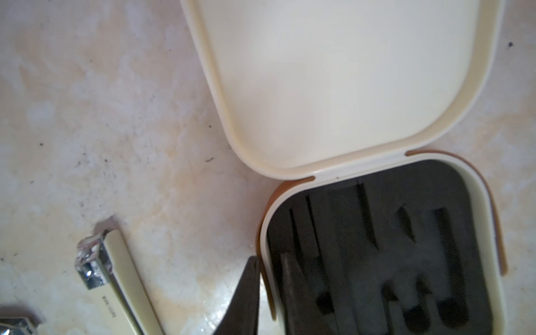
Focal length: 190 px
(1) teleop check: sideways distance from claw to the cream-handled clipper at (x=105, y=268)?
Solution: 9 centimetres to the left.
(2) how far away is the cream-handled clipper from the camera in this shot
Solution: 10 centimetres.
